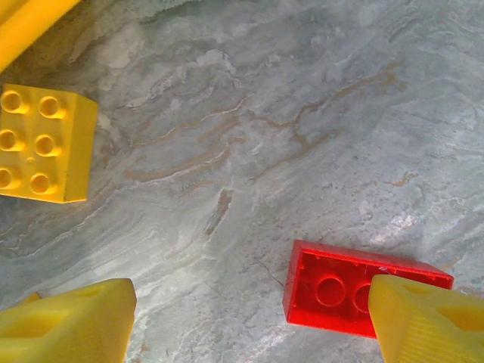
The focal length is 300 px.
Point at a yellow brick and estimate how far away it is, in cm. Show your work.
Location: (48, 125)
Edge pixels: (37, 199), (50, 90)
Apparent size = sqrt((50 - 37)^2 + (199 - 90)^2) = 110 px
True size ≈ 4.7 cm
Distance from the camera = focal length * true size / apparent size = 300 * 4.7 / 110 = 12.8 cm
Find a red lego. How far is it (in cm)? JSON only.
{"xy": [328, 281], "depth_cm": 12.4}
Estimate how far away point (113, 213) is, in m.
0.145
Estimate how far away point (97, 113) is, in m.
0.144
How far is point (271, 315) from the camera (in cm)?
14.5
